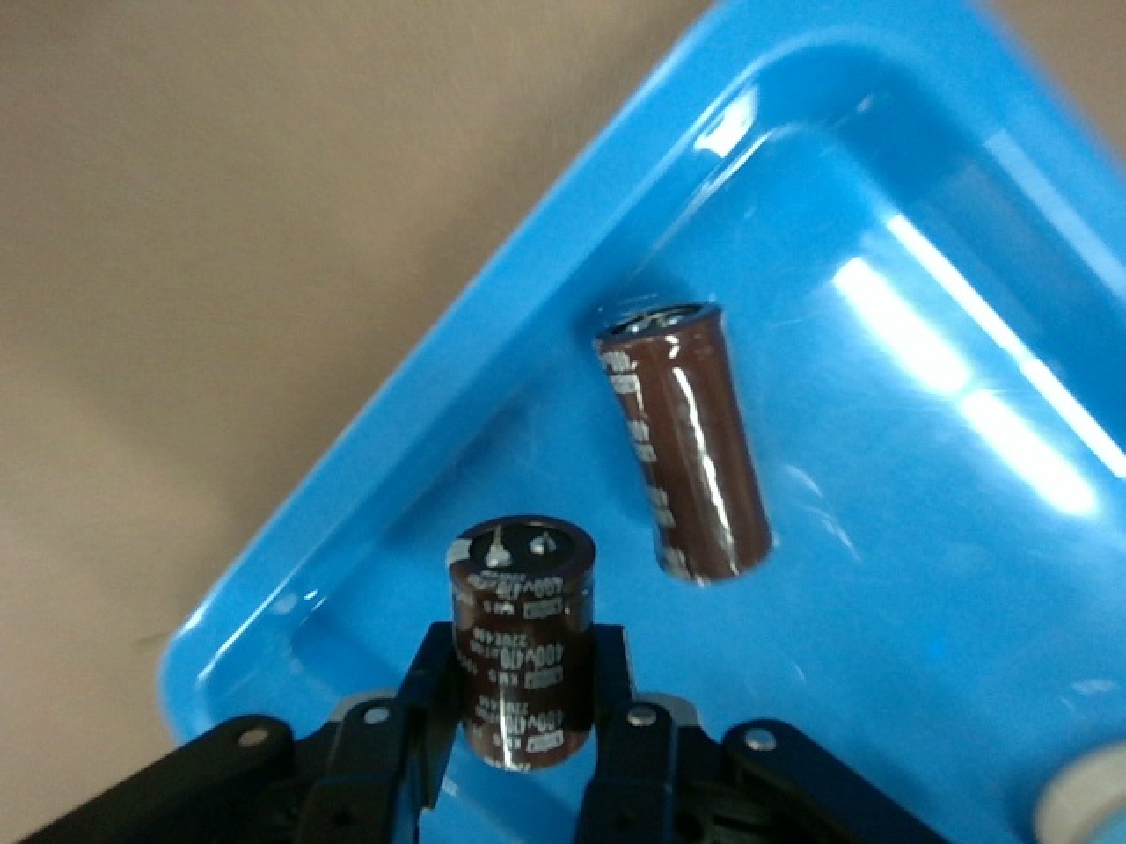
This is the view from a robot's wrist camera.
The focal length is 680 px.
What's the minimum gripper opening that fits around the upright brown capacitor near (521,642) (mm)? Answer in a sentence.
The span of the upright brown capacitor near (521,642) from edge to edge is 27 mm.

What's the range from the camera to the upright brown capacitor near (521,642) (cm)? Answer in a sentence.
The range from the camera to the upright brown capacitor near (521,642) is 12.7 cm.

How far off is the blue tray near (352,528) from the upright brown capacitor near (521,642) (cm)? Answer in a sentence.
The 3D distance between the upright brown capacitor near (521,642) and the blue tray near (352,528) comes to 6.1 cm.

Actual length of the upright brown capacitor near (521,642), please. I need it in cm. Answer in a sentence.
End to end, the upright brown capacitor near (521,642) spans about 5.1 cm.

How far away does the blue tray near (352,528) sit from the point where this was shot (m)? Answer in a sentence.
Measured from the camera, the blue tray near (352,528) is 0.166 m away.

